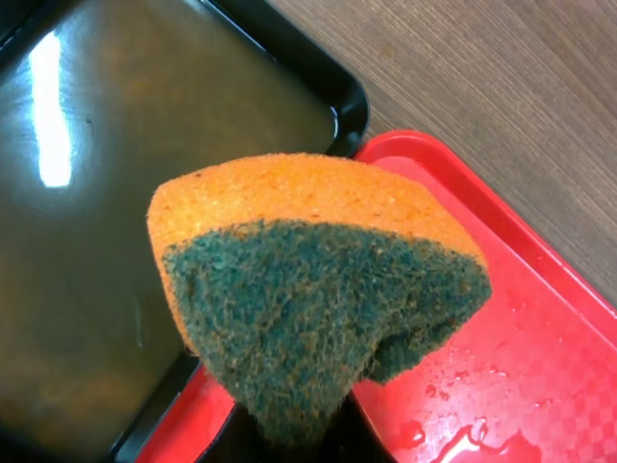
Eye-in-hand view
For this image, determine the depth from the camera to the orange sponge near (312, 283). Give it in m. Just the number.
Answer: 0.067
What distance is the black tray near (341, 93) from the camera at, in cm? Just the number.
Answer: 25.0
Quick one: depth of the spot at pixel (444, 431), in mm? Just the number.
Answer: 288
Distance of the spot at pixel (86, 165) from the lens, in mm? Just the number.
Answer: 227
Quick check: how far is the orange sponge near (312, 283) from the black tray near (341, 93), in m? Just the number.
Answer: 0.205
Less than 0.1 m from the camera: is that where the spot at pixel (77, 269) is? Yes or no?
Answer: no
